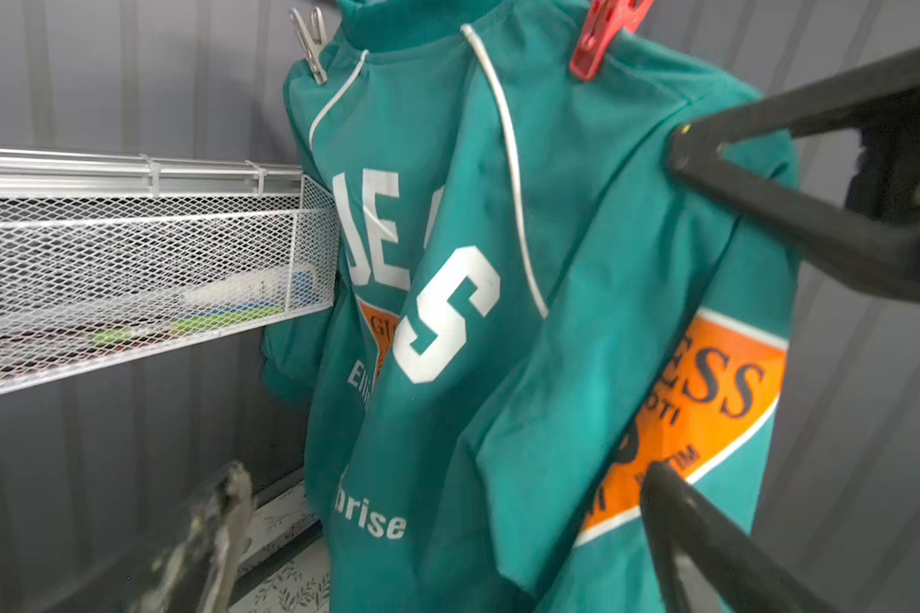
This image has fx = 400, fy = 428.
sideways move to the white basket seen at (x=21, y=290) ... Left 293 millimeters
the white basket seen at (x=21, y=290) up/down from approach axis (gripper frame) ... Down 60 millimeters
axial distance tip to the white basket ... 177 millimeters
